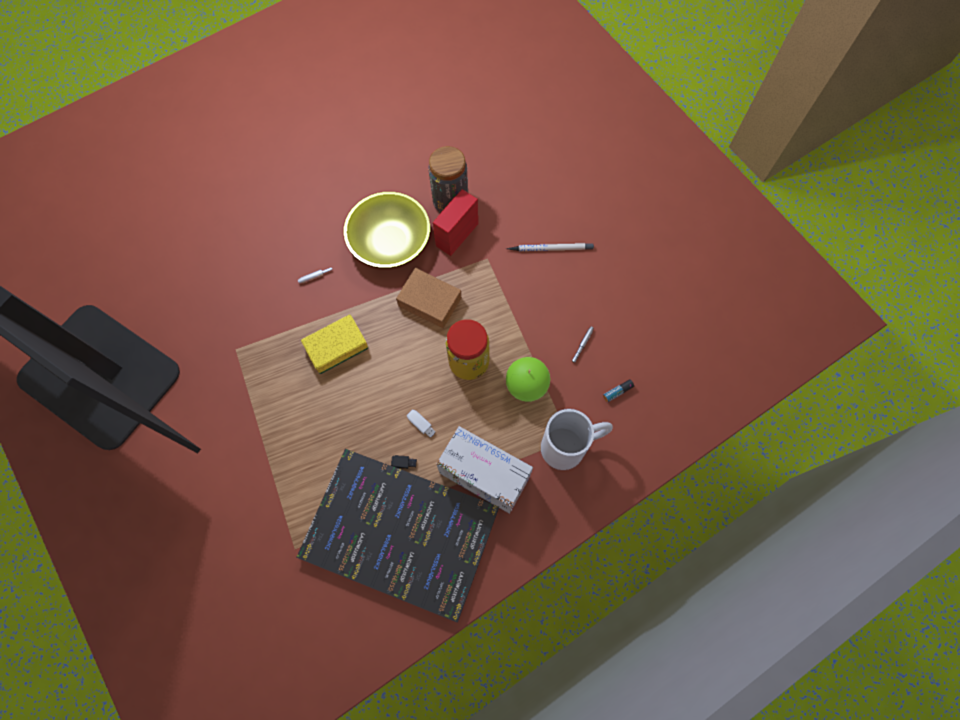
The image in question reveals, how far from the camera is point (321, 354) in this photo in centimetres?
107.2

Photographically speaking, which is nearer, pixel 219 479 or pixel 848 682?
pixel 219 479

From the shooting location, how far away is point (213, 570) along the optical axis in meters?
0.990

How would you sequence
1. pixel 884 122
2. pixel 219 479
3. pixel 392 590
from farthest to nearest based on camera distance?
1. pixel 884 122
2. pixel 219 479
3. pixel 392 590

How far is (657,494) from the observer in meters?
1.682

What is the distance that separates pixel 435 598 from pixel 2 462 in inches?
54.45

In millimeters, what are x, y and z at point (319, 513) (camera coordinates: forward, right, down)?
(1000, -235, 225)

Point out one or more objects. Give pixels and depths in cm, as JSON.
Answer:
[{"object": "jar", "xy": [467, 349], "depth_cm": 99.2}, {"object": "battery", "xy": [618, 390], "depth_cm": 106.2}]

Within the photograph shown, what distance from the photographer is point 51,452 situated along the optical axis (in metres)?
1.053

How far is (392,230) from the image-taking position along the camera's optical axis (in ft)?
3.857

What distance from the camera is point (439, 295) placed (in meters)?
1.102

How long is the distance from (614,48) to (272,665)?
1.217m

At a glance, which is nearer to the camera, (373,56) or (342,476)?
(342,476)

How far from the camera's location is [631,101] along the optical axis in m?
1.269

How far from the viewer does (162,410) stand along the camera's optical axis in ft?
3.523

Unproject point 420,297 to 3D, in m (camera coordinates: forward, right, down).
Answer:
(1.101, -0.096, -0.101)

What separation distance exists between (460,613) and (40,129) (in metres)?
1.150

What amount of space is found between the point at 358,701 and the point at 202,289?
2.268 feet
